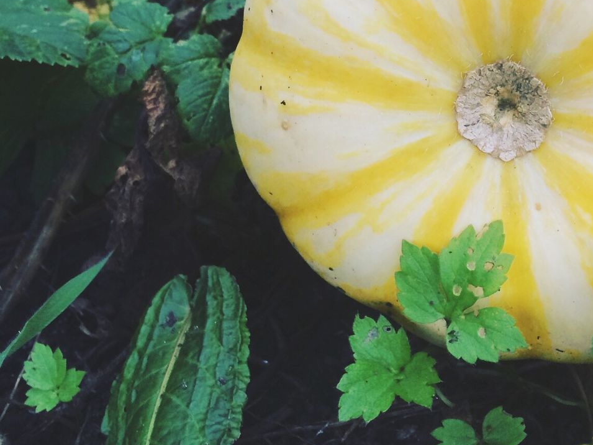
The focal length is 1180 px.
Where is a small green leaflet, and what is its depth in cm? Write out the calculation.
Pixel: (460, 293)
Edge pixels: (425, 246), (498, 358)
Size in pixels = √((498 - 425)² + (358 - 246)²) = 134 px
True size ≈ 4.0 cm
Distance = focal length × true size / size in pixels = 1180 × 4.0 / 134 = 35.2 cm
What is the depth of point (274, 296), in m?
0.439
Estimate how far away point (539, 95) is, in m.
0.371
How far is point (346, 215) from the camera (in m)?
0.375
